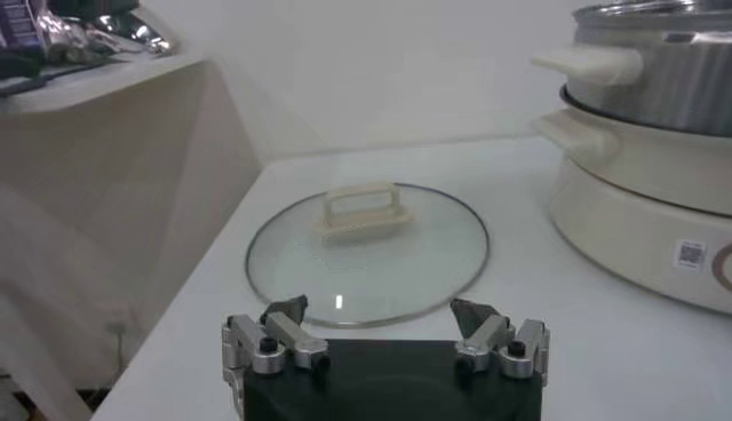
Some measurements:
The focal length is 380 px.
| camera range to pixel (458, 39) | 61 cm. |
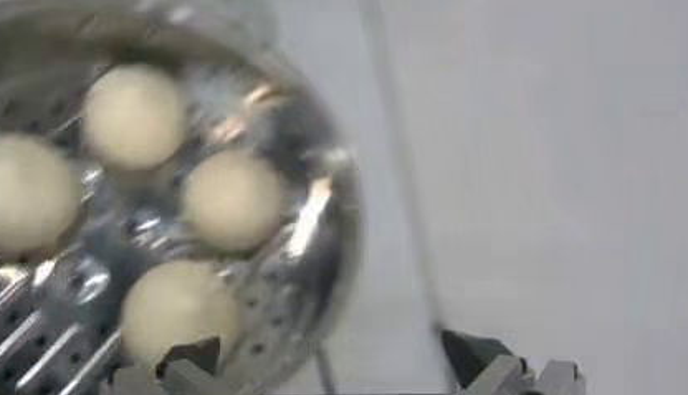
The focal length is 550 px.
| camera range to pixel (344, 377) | 55 cm. |
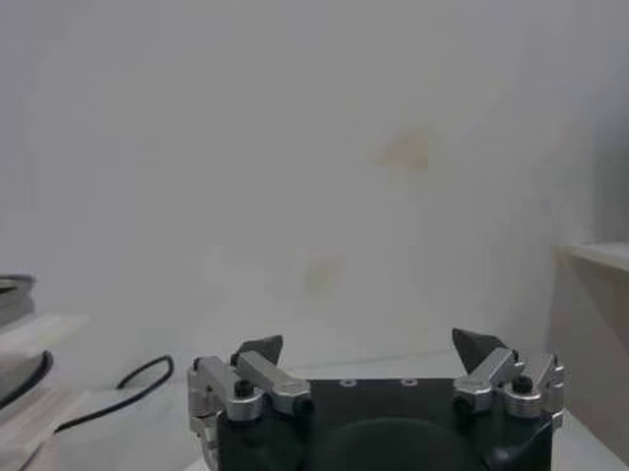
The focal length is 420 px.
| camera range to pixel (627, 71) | 60 cm. |
